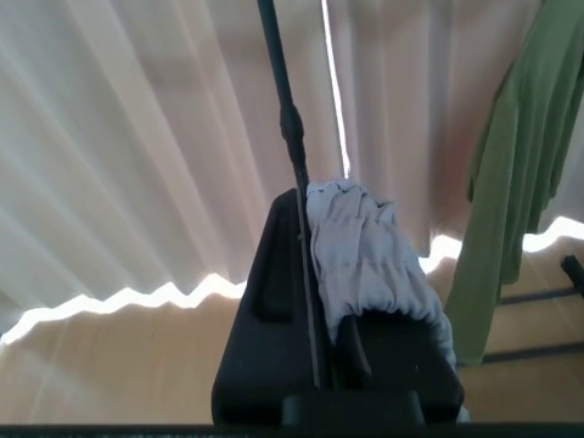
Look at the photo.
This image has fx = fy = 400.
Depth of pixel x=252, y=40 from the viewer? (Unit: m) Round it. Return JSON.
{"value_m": 0.80}
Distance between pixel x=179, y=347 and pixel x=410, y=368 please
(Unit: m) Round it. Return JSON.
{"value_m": 1.37}
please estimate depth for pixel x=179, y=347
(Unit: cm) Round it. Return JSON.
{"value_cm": 133}
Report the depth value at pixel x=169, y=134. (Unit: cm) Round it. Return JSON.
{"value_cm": 94}
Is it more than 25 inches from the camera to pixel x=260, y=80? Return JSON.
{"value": true}
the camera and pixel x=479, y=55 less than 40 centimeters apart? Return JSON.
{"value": false}
